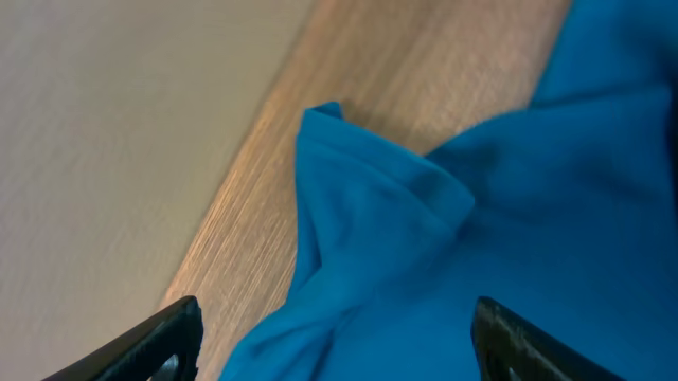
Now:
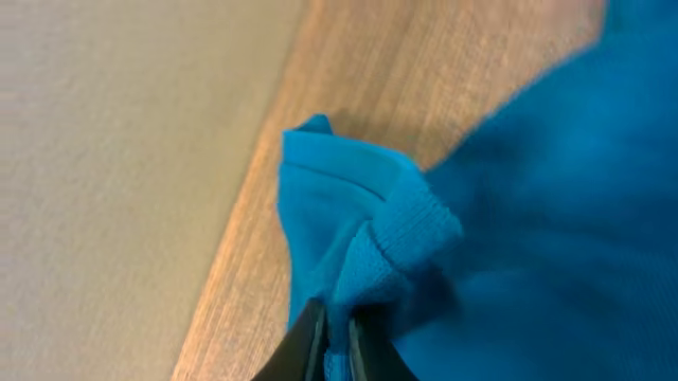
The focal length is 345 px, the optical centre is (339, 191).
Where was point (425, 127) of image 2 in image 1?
[413, 129]
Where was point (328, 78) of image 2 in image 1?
[337, 70]
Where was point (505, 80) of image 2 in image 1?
[473, 110]
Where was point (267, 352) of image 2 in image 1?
[266, 278]
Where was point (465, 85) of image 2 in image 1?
[446, 105]
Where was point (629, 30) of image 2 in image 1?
[548, 99]
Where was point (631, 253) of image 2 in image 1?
[524, 227]
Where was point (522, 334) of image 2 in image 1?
[459, 267]
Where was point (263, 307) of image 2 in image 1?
[263, 244]
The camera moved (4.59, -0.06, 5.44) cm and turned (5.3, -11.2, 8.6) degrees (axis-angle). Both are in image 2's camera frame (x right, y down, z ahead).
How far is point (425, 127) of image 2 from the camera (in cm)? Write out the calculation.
Match in image 1: (413, 129)
Lens distortion: small
Corrected for the turn = (413, 129) rotated by (-5.3, 11.2, -8.6) degrees = (477, 143)
Disparity in x = 477 − 425 = 52 px
Pixels from centre = 477 − 339 = 138 px
Depth = (focal length × move right − pixels from centre × move ahead) ÷ disparity = (345 × 4.59 − 138 × 5.44) ÷ 52 = (1583.55 − 750.72) ÷ 52 = 832.83 ÷ 52 = 16.0 cm
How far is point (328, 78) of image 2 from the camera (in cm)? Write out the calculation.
Match in image 1: (337, 70)
Lens distortion: small
Corrected for the turn = (337, 70) rotated by (-5.3, 11.2, -8.6) degrees = (388, 100)
Disparity in x = 388 − 328 = 60 px
Pixels from centre = 388 − 339 = 49 px
Depth = (focal length × move right − pixels from centre × move ahead) ÷ disparity = (345 × 4.59 − 49 × 5.44) ÷ 60 = (1583.55 − 266.56) ÷ 60 = 1316.99 ÷ 60 = 21.9 cm
